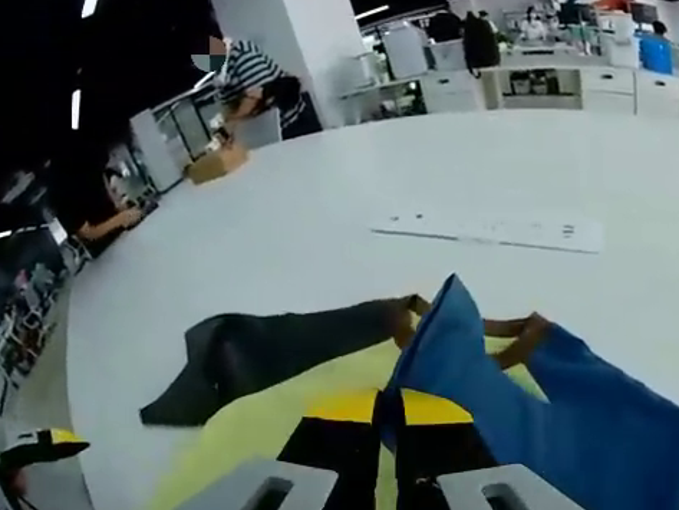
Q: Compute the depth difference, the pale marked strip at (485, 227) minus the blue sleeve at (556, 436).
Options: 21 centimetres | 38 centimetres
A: 21 centimetres
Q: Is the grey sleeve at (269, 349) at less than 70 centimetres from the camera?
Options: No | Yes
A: Yes
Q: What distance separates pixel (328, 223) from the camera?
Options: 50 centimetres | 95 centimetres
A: 50 centimetres
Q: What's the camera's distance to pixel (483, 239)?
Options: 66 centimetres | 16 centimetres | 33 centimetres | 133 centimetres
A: 33 centimetres
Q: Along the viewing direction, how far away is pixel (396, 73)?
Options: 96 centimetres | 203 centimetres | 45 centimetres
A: 203 centimetres
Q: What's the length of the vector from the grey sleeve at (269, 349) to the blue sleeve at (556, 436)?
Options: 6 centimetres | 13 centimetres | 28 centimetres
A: 28 centimetres
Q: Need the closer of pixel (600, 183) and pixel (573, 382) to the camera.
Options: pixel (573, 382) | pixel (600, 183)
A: pixel (573, 382)
